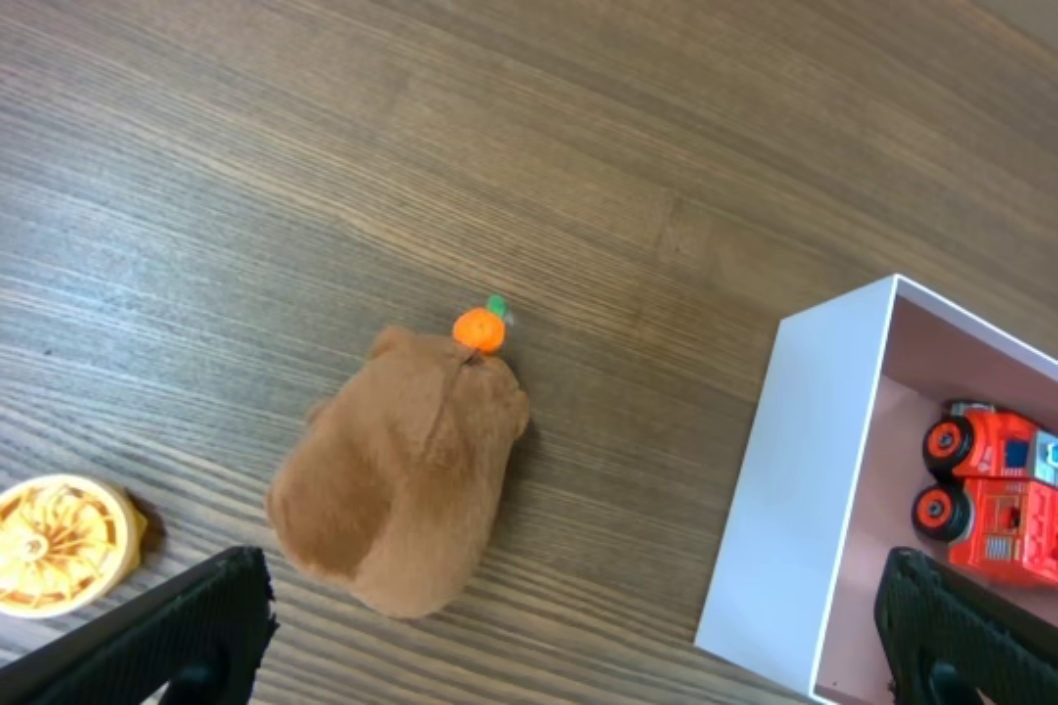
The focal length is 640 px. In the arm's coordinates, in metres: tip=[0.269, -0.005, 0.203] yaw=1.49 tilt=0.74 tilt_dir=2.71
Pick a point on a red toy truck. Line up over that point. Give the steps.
Red toy truck: pixel (1004, 508)
Going straight down, the gripper lands at: (453, 534)
Offset right in the picture ≈ 0.293 m
Offset up in the picture ≈ 0.011 m
Picture right, in the arm's axes = (cos(yaw), sin(yaw)) = (cos(1.49), sin(1.49)) = (0.081, 0.997)
Picture up, in the arm's axes = (-sin(yaw), cos(yaw)) = (-0.997, 0.081)
Move = offset right × picture right + offset up × picture up = 0.293 × (0.081, 0.997) + 0.011 × (-0.997, 0.081) = (0.013, 0.293) m
Goal = tip + move = (0.269, -0.005) + (0.013, 0.293) = (0.282, 0.288) m
Length of the move = √(0.013² + 0.293²) = 0.293 m
Already lined up (within 0.02 m)? 0.293 ≥ 0.02, so no
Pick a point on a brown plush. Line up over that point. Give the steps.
Brown plush: pixel (386, 488)
Going straight down, the gripper lands at: (453, 534)
Offset right in the picture ≈ -0.024 m
Offset up in the picture ≈ 0.015 m
Picture right, in the arm's axes = (cos(yaw), sin(yaw)) = (cos(1.49), sin(1.49)) = (0.081, 0.997)
Picture up, in the arm's axes = (-sin(yaw), cos(yaw)) = (-0.997, 0.081)
Move = offset right × picture right + offset up × picture up = -0.024 × (0.081, 0.997) + 0.015 × (-0.997, 0.081) = (-0.017, -0.023) m
Goal = tip + move = (0.269, -0.005) + (-0.017, -0.023) = (0.252, -0.028) m
Length of the move = √((-0.017)² + (-0.023)²) = 0.029 m
Already lined up (within 0.02 m)? 0.029 ≥ 0.02, so no
